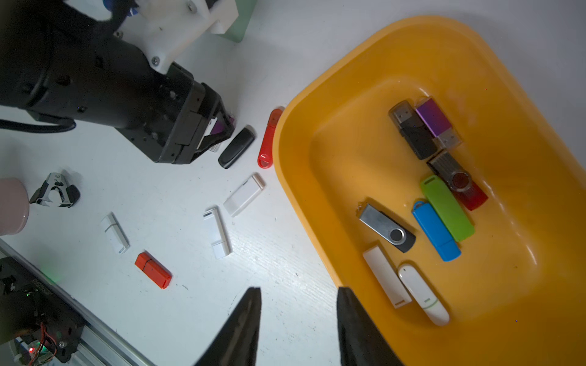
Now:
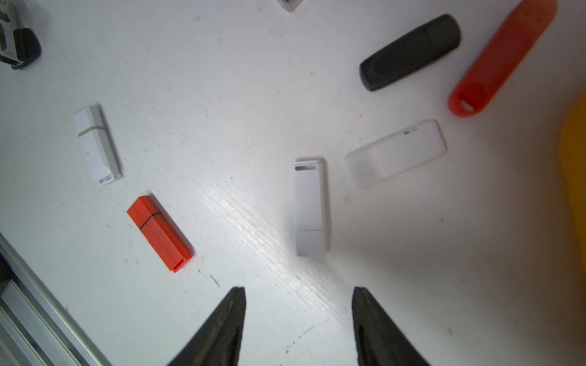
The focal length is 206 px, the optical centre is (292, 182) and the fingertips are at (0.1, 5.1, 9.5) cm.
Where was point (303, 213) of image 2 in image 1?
[212, 236]
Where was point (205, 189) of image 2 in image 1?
[170, 239]
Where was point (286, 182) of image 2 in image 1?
[202, 223]
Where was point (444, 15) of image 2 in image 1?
[245, 127]
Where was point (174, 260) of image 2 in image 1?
[161, 282]
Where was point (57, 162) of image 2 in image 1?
[97, 249]
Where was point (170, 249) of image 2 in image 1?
[159, 277]
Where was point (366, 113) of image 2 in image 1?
[229, 179]
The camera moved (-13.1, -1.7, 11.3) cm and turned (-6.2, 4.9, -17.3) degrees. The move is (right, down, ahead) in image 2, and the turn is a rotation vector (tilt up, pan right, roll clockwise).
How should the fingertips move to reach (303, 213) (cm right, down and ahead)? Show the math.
Match in image 1: (212, 236)
Lens distortion: small
Corrected for the turn = (212, 236) rotated by (6.2, -4.9, 17.3) degrees = (183, 185)
Parallax in x = 183 - 303 = -120 px
Pixels from centre = 183 - 292 = -109 px
Depth = (focal length × move right - pixels from centre × move ahead) / parallax = (206 × (-13.1) - (-109) × 11.3) / (-120) = (-2698.6 - (-1231.7)) / (-120) = -1466.9 / (-120) = 12.2 cm
Right of the camera = (x - centre x) × depth / focal length = (303 - 292) × 12.2 / 206 = 0.7 cm
Down from the camera = (y - centre y) × depth / focal length = (213 - 182) × 12.2 / 206 = 1.8 cm
Offset = (right, down, depth) - fingertips = (0.7, 1.8, 12.2) - (0.1, 5.1, 9.5) = (0.6, -3.3, 2.7) cm
Would closing now pinch that exact spot? no
